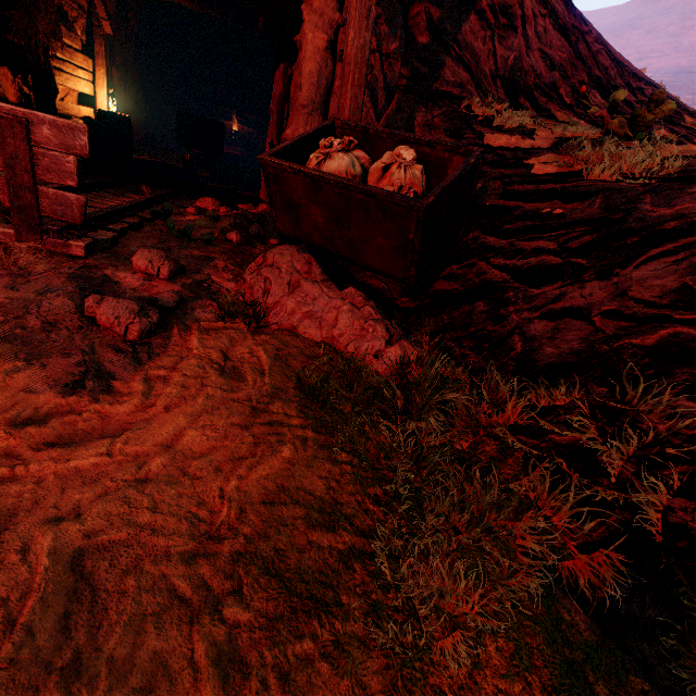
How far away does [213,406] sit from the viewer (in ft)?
6.43

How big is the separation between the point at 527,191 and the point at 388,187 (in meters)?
1.64

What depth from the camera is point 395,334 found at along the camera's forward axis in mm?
2646

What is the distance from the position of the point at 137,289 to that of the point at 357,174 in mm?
1917

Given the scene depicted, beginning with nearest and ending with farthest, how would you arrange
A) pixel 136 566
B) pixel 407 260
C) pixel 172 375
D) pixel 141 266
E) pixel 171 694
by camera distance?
pixel 171 694
pixel 136 566
pixel 172 375
pixel 407 260
pixel 141 266

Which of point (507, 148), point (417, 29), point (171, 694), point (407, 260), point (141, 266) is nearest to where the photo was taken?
point (171, 694)

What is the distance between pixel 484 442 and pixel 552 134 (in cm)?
438

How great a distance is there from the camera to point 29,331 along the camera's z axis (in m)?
2.04

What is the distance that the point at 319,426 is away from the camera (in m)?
1.88

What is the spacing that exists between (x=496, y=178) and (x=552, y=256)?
5.11ft

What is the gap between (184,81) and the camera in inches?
620

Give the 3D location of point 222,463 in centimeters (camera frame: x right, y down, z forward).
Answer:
(-60, 55, 167)

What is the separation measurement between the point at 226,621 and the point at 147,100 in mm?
16407

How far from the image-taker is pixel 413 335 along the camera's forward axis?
9.11ft

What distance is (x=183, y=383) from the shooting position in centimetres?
205

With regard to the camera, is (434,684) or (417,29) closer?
(434,684)

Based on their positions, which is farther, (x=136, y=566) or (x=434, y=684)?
(x=136, y=566)

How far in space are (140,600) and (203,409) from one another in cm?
91

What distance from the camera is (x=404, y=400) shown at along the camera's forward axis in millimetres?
2271

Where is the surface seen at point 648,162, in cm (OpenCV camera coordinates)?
(267, -164, 309)

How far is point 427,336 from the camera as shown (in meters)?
2.80

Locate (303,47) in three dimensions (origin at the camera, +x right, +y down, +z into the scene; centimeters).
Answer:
(-56, -380, 440)

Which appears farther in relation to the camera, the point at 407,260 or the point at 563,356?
the point at 407,260
